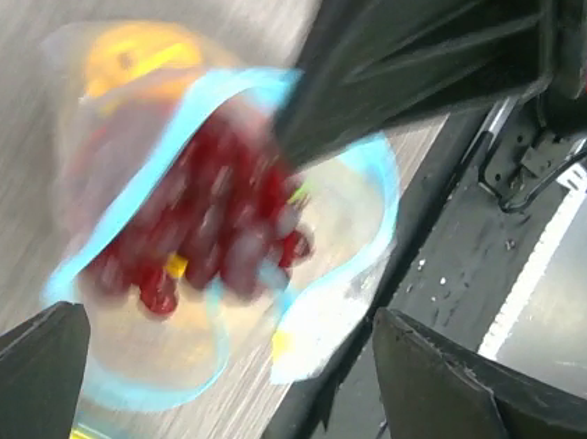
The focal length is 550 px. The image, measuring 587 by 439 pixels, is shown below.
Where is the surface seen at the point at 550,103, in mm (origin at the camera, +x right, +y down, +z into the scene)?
(216, -98, 490)

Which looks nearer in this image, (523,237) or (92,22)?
(92,22)

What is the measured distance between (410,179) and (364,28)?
34.6cm

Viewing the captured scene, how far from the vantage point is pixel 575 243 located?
21.71 inches

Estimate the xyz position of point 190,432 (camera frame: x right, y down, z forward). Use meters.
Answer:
(-0.082, 0.169, 0.421)

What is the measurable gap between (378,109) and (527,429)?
0.111 meters

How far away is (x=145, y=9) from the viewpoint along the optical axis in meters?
0.384

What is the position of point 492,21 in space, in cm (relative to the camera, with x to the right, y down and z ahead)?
(5.1, -5.1, 14.9)

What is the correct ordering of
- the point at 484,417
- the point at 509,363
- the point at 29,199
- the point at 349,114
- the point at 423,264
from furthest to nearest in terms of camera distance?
the point at 509,363, the point at 423,264, the point at 29,199, the point at 349,114, the point at 484,417

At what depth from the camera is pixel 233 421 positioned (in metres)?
0.434

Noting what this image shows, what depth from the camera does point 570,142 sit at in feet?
1.672

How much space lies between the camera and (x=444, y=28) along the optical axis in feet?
0.495

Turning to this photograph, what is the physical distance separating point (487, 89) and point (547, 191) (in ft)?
1.333

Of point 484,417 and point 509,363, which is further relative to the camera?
point 509,363

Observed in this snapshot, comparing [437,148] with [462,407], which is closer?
[462,407]

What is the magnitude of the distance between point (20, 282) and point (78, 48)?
0.168 m

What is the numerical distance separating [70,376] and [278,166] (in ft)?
0.293

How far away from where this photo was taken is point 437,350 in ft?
0.356

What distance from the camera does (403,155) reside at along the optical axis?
0.474 metres

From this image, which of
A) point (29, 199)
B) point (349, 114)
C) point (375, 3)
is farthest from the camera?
point (29, 199)

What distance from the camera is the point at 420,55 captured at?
0.152m

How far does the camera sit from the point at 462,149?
0.505 metres

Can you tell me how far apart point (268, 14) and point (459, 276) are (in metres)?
0.278
